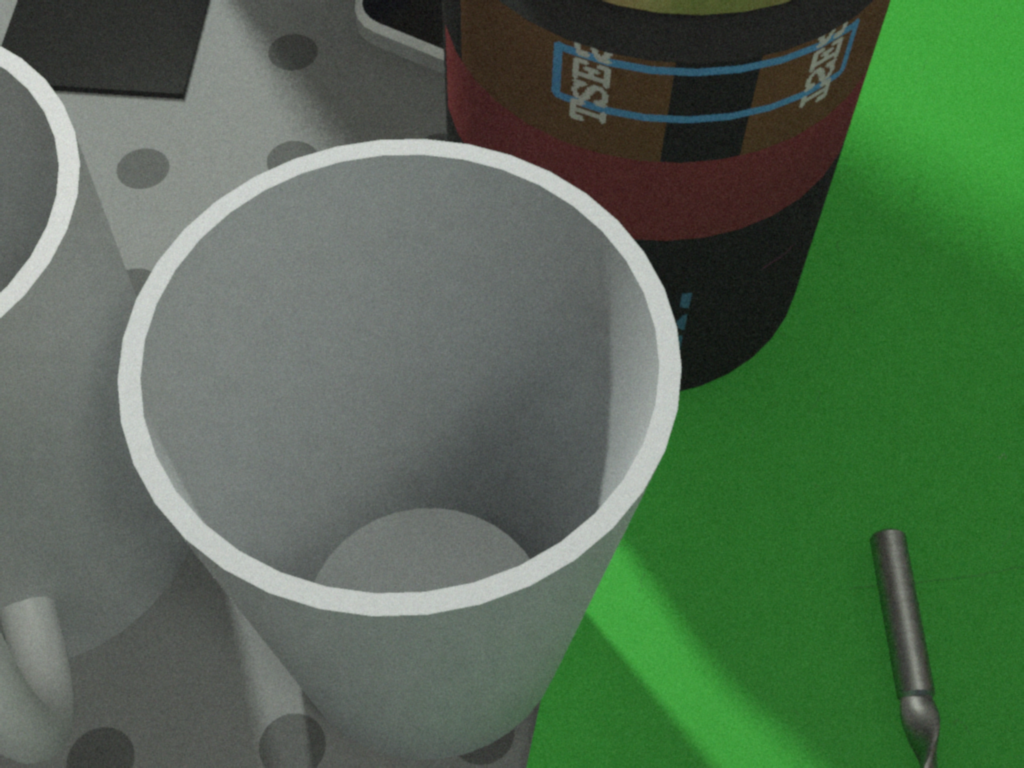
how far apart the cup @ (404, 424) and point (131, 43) I'd say 15.7 cm.
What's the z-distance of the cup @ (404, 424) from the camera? Looks like 26.8 cm.
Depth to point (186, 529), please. Somewhere near 18.1 cm.
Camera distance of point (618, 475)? Roughly 21.6 cm.
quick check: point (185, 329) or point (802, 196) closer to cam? Point (185, 329) is the nearer one.
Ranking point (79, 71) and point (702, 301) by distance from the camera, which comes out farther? It would be point (79, 71).
